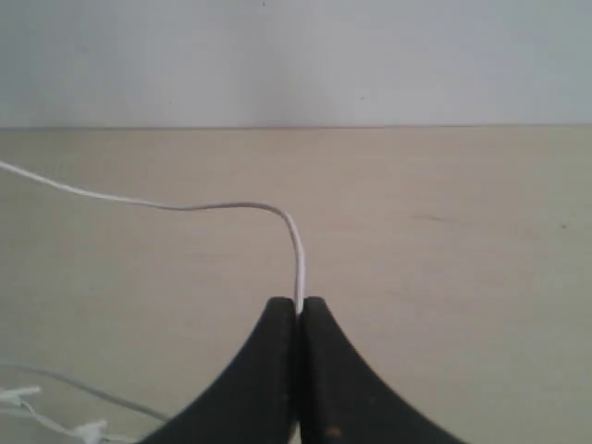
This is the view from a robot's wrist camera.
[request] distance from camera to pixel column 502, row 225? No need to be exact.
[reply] That's 0.44 m.
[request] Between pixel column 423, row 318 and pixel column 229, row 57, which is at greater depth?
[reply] Looks like pixel column 229, row 57.
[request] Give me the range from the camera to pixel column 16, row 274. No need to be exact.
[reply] It's roughly 0.49 m from the lens.
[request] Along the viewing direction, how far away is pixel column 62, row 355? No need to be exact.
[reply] Roughly 0.42 m.
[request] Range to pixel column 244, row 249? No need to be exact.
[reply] Looks like 0.47 m.
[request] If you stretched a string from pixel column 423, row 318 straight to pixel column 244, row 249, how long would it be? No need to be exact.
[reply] The distance is about 0.19 m.
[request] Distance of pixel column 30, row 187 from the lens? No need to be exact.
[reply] Estimated at 0.59 m.
